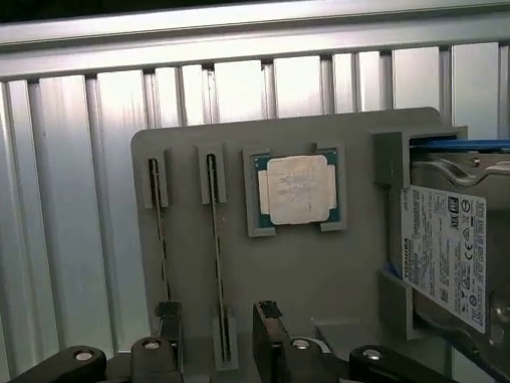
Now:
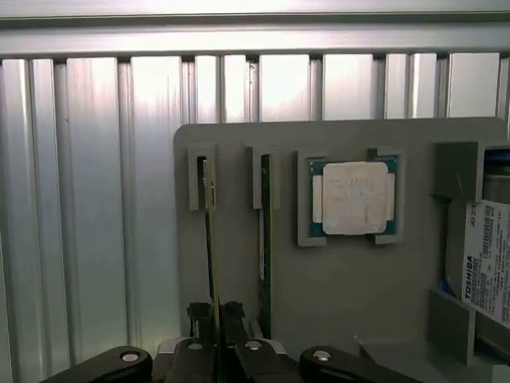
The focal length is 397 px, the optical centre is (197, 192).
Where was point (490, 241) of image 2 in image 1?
[418, 223]
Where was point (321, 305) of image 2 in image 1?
[280, 289]
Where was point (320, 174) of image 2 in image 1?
[265, 169]
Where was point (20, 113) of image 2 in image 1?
[1, 131]
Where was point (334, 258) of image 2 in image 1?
[289, 246]
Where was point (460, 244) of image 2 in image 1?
[400, 227]
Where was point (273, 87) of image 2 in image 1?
[225, 94]
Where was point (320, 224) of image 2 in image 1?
[268, 215]
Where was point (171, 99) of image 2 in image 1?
[135, 108]
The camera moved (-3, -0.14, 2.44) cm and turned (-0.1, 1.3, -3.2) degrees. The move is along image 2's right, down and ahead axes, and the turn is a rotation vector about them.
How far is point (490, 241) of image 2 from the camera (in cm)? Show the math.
In image 1: (418, 223)
Lens distortion: small
Without the rotation = (418, 223) rotated by (0.1, -1.3, 3.2) degrees = (404, 234)
Shift in x = 404 - 490 = -86 px
Pixels from centre = 404 - 197 = 207 px
Depth = (focal length * move right - pixels from centre * move ahead) / shift = (397 * (-3) - 207 * 2.44) / (-86) = (-1191 - 505.08) / (-86) = -1696.08 / (-86) = 19.7 cm
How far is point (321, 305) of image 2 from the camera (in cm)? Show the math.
In image 1: (280, 289)
Lens distortion: small
Without the rotation = (280, 289) rotated by (0.1, -1.3, 3.2) degrees = (265, 292)
Shift in x = 265 - 321 = -56 px
Pixels from centre = 265 - 197 = 68 px
Depth = (focal length * move right - pixels from centre * move ahead) / shift = (397 * (-3) - 68 * 2.44) / (-56) = (-1191 - 165.92) / (-56) = -1356.92 / (-56) = 24.2 cm
